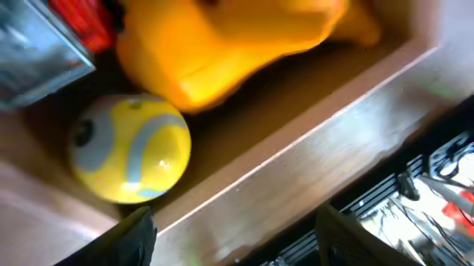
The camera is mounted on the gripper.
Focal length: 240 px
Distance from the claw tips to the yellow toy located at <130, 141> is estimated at five centimetres.
